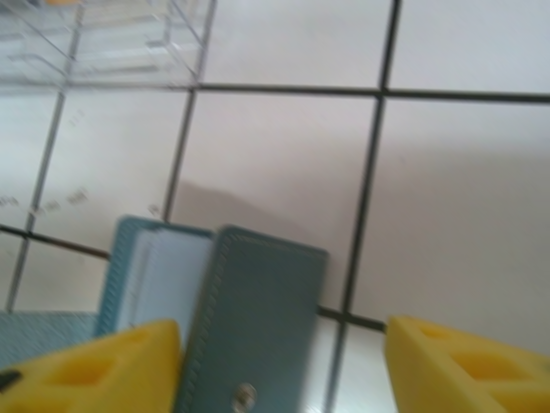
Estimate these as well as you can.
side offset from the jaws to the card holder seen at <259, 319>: 7mm left
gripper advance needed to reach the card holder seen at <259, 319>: 14mm
